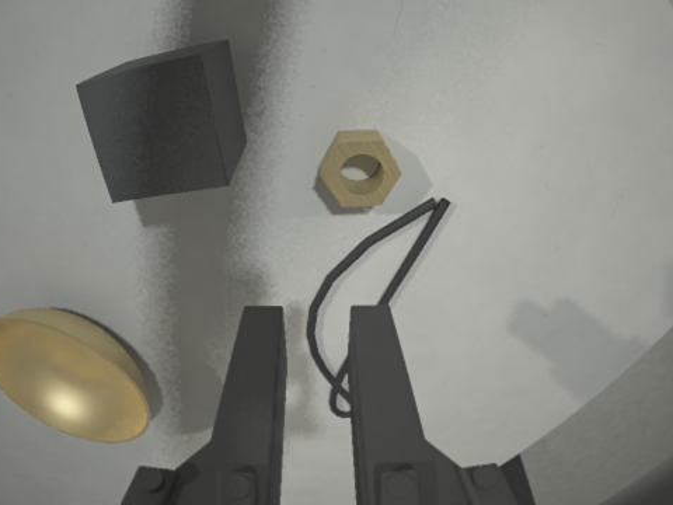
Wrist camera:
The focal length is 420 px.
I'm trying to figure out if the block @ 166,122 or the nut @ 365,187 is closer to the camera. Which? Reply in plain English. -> When the block @ 166,122 and the nut @ 365,187 are compared by distance to the camera, the closer is the block.
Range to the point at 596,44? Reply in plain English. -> The point at 596,44 sits 168 mm from the camera.
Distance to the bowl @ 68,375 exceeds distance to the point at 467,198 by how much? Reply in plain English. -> The offset in depth of the bowl @ 68,375 relative to the point at 467,198 is 65 mm.
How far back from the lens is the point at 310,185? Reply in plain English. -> From the look of it, the point at 310,185 is 208 mm from the camera.
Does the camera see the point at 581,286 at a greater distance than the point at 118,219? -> yes
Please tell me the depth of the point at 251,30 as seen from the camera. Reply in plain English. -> The point at 251,30 sits 163 mm from the camera.
